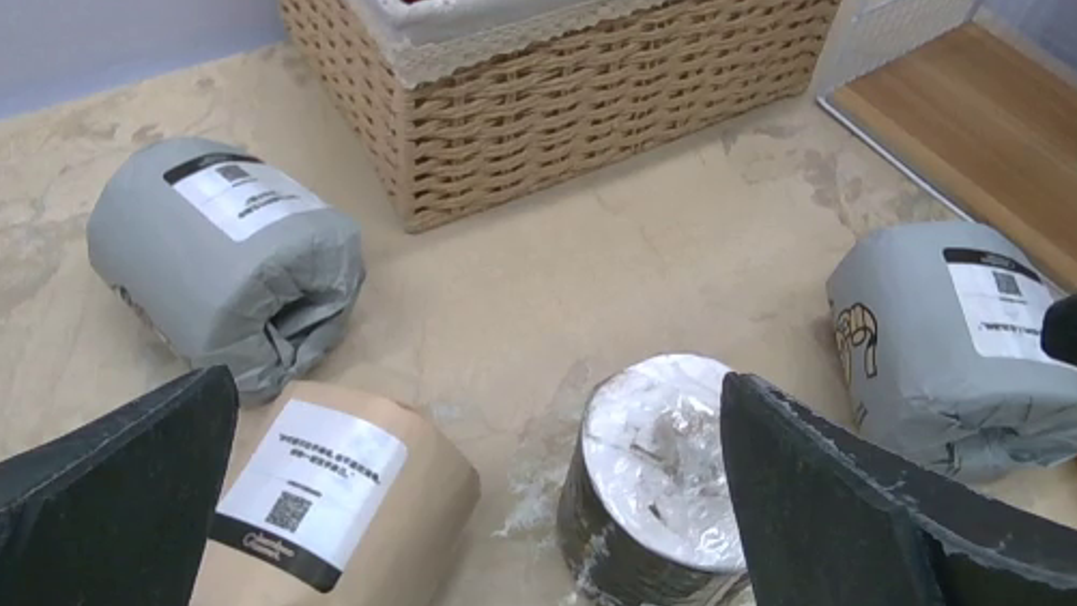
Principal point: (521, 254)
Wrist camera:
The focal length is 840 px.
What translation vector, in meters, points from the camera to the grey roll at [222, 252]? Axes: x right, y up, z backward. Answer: -0.147, 0.001, -0.412
